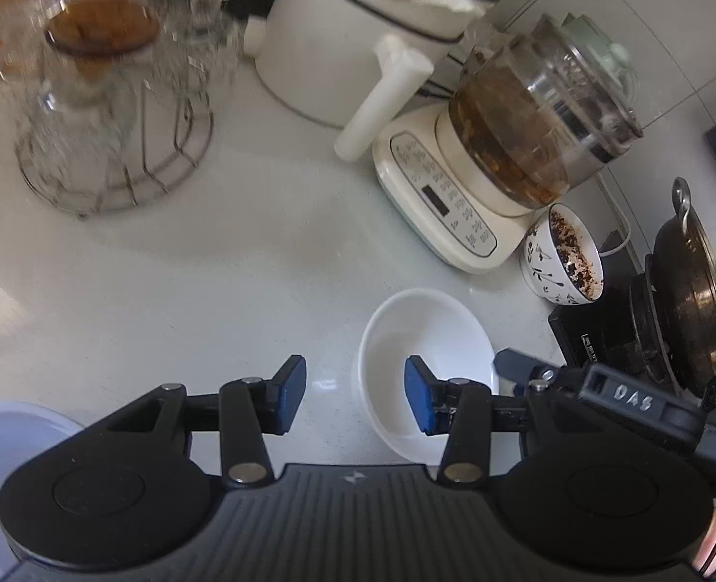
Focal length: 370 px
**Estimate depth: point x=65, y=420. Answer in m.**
I'd say 0.151 metres.

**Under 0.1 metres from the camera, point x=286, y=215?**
no

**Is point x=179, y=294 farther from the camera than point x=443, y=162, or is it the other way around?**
The more distant is point x=443, y=162.

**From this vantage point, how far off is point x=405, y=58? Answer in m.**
Approximately 0.204 metres.

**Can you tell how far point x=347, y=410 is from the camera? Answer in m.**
Somewhere near 0.244 metres.

